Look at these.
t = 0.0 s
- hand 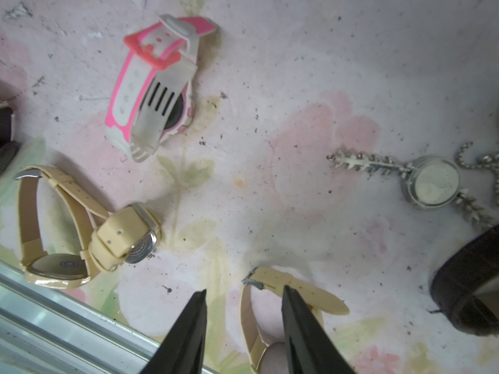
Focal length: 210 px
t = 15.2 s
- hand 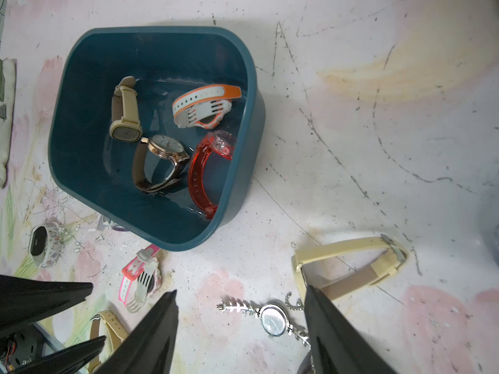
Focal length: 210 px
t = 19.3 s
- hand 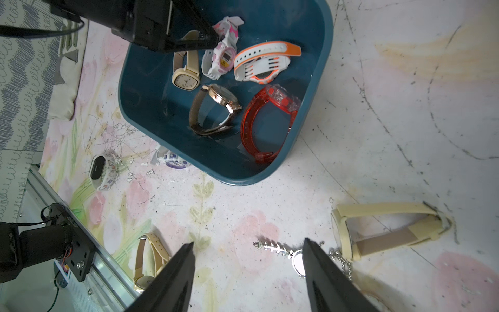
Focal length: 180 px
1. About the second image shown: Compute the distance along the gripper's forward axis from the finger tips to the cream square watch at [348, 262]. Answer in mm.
64 mm
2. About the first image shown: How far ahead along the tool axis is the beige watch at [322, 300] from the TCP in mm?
12 mm
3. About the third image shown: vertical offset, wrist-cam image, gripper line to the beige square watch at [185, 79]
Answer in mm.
65 mm up
